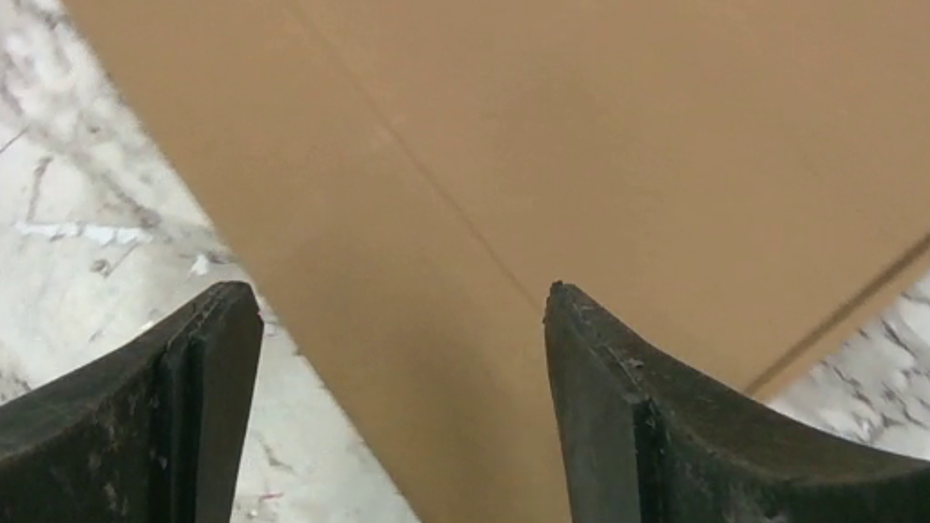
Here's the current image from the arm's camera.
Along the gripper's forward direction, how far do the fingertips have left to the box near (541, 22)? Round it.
Approx. 11 cm

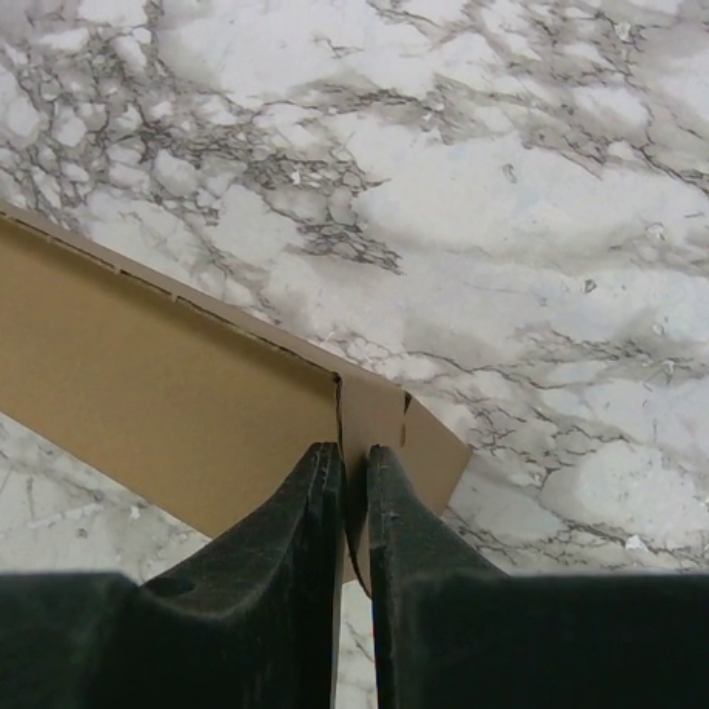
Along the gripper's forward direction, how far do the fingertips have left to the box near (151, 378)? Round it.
Approx. 4 cm

